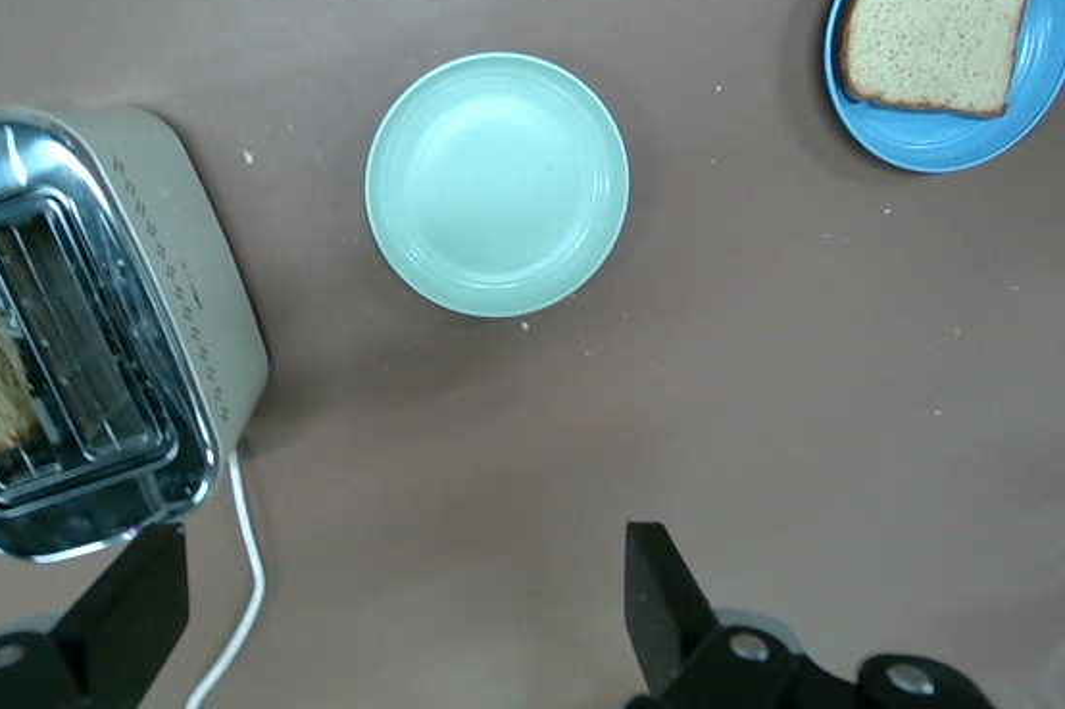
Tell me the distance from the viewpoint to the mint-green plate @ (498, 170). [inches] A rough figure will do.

The camera is 23 in from the mint-green plate @ (498, 170).

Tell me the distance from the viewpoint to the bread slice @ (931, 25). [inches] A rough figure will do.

The camera is 22 in from the bread slice @ (931, 25).

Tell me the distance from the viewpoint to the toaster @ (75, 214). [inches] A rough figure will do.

The camera is 15 in from the toaster @ (75, 214).

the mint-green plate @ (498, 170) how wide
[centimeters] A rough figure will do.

Something like 20 cm.

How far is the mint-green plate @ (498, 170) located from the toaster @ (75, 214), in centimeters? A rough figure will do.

30 cm or so.

